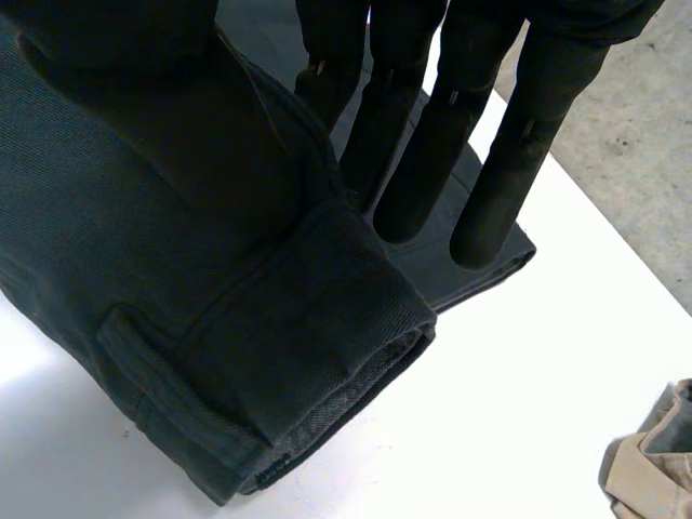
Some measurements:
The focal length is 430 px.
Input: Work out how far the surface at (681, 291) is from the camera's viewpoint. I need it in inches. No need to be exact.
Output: The depth is 22 inches.
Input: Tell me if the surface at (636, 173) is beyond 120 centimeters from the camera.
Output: no
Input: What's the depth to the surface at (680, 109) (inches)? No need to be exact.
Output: Somewhere near 20 inches.
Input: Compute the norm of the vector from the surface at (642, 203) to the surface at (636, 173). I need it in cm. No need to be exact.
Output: It comes to 4 centimeters.
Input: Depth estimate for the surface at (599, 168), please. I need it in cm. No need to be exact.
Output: Somewhere near 59 centimeters.
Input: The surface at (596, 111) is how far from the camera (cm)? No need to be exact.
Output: It's 58 centimeters away.
